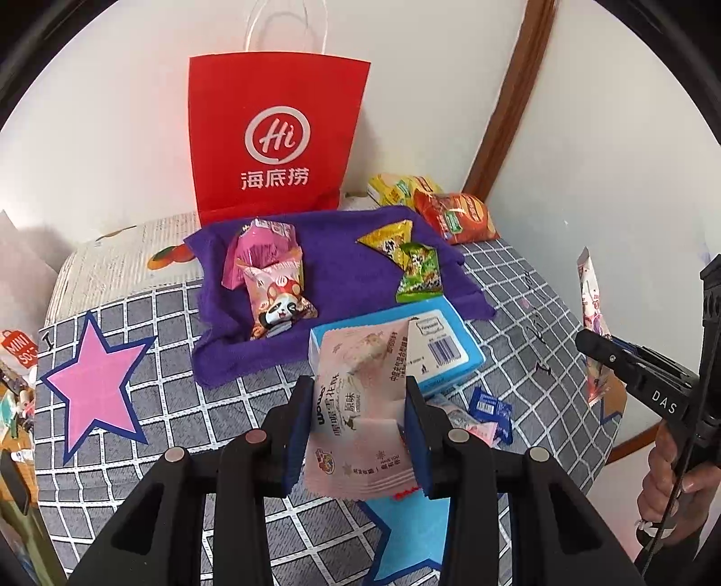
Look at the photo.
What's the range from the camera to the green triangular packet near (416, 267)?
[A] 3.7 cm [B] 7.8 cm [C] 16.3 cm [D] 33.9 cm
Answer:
[D]
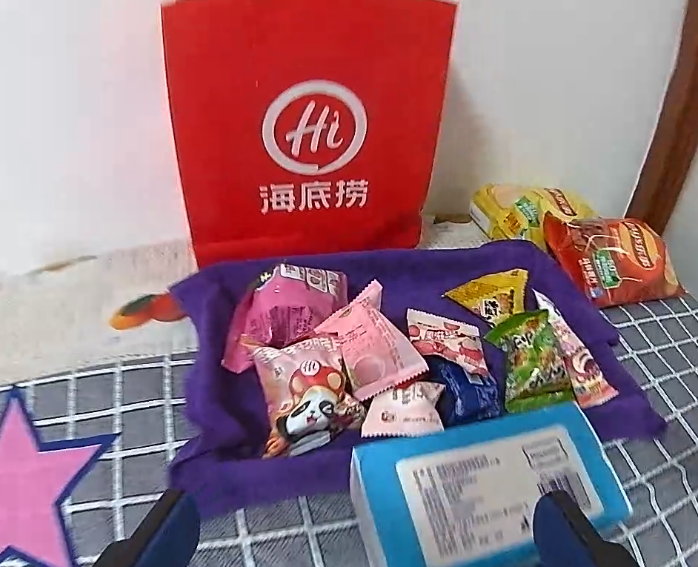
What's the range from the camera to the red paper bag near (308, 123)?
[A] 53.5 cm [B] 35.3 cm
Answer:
[B]
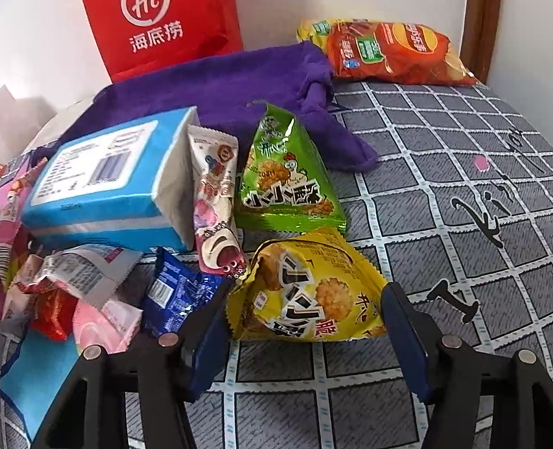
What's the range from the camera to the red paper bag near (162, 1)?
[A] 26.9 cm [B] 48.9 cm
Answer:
[A]
